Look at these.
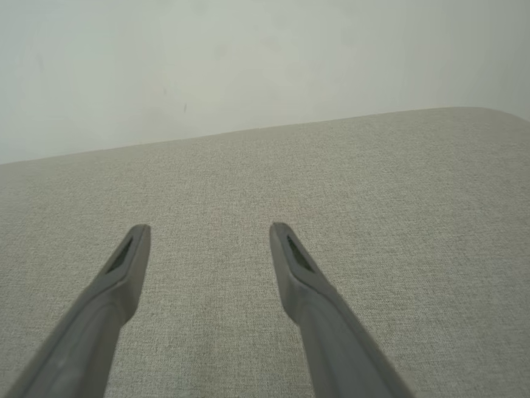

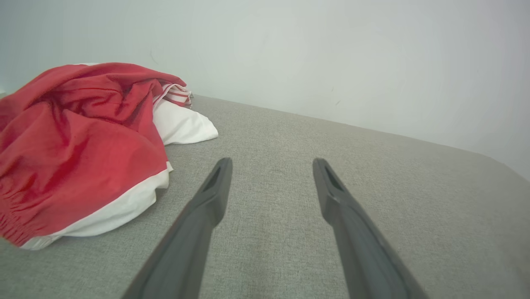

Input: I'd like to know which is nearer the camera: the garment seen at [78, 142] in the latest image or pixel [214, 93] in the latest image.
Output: garment seen at [78, 142] in the latest image
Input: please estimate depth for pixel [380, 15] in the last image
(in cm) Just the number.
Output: 53
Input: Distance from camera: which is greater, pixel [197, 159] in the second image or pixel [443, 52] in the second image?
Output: pixel [443, 52] in the second image
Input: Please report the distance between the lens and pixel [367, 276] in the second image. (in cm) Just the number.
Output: 6
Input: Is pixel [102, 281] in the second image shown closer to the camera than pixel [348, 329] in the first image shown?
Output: No
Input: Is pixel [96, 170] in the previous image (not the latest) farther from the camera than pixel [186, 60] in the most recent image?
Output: No
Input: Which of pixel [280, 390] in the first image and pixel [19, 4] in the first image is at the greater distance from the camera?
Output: pixel [19, 4] in the first image
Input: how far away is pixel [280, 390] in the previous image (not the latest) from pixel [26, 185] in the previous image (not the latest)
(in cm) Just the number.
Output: 41
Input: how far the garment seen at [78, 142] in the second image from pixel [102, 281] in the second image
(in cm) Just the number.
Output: 12
